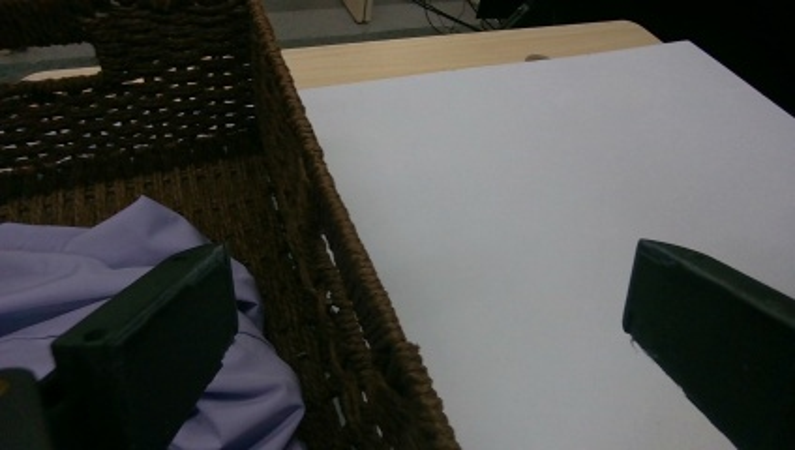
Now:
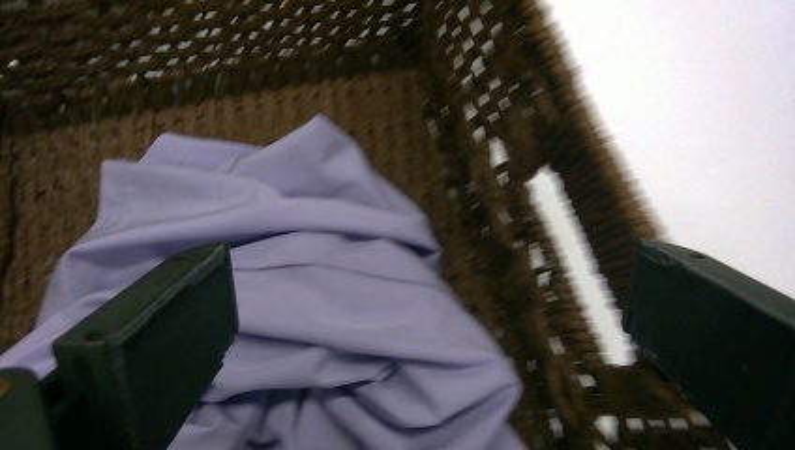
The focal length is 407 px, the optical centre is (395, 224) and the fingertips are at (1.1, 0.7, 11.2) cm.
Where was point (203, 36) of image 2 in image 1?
[53, 134]
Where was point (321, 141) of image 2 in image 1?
[147, 218]
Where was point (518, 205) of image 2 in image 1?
[314, 255]
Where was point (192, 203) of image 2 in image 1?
[16, 280]
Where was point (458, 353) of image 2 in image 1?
[247, 382]
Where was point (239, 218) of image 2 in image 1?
[59, 289]
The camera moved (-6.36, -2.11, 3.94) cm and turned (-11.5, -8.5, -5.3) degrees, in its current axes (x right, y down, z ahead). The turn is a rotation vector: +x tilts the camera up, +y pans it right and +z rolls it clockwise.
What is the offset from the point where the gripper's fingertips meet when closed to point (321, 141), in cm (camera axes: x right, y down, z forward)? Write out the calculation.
Same point in image 1: (147, 218)
Lens distortion: small
With the camera's turn undone = (147, 218) rotated by (11.5, 8.5, 5.3) degrees = (223, 119)
Shift in x = 223 - 321 = -98 px
Pixels from centre = 223 - 395 = -172 px
Depth = (focal length * move right - pixels from centre * move ahead) / shift = (407 * (-6.36) - (-172) * 3.94) / (-98) = (-2588.52 - (-677.68)) / (-98) = -1910.84 / (-98) = 19.5 cm
Right of the camera = (x - centre x) * depth / focal length = (321 - 395) * 19.5 / 407 = -3.5 cm
Down from the camera = (y - centre y) * depth / focal length = (141 - 224) * 19.5 / 407 = -4.0 cm
Offset = (right, down, depth) - fingertips = (-3.5, -4.0, 19.5) - (1.1, 0.7, 11.2) = (-4.6, -4.7, 8.3) cm
Between the fingers? no
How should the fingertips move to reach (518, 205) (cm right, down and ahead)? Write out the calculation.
Same point in image 1: (314, 255)
Lens distortion: small
With the camera's turn undone = (314, 255) rotated by (11.5, 8.5, 5.3) degrees = (377, 168)
Shift in x = 377 - 518 = -141 px
Pixels from centre = 377 - 395 = -18 px
Depth = (focal length * move right - pixels from centre * move ahead) / shift = (407 * (-6.36) - (-18) * 3.94) / (-141) = (-2588.52 - (-70.92)) / (-141) = -2517.6 / (-141) = 17.9 cm
Right of the camera = (x - centre x) * depth / focal length = (518 - 395) * 17.9 / 407 = 5.4 cm
Down from the camera = (y - centre y) * depth / focal length = (205 - 224) * 17.9 / 407 = -0.8 cm
Offset = (right, down, depth) - fingertips = (5.4, -0.8, 17.9) - (1.1, 0.7, 11.2) = (4.3, -1.5, 6.7) cm
Between the fingers? no
